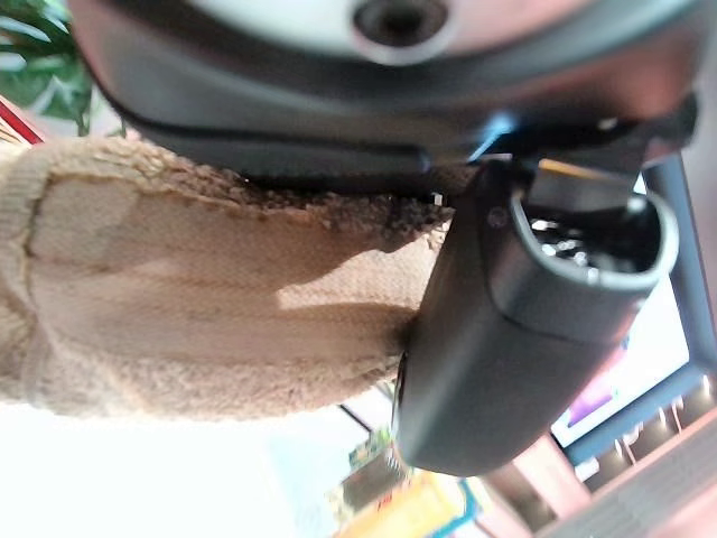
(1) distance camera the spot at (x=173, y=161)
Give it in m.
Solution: approx. 0.086 m
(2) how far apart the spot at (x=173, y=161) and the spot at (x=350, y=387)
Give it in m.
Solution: approx. 0.076 m
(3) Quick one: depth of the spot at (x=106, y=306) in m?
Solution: approx. 0.082 m
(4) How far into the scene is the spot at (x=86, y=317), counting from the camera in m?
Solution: approx. 0.081 m
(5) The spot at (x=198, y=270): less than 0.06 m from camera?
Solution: nope
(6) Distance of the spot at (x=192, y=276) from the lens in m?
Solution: approx. 0.085 m
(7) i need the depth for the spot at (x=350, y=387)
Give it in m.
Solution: approx. 0.099 m
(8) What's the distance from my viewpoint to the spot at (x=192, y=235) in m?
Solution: approx. 0.085 m
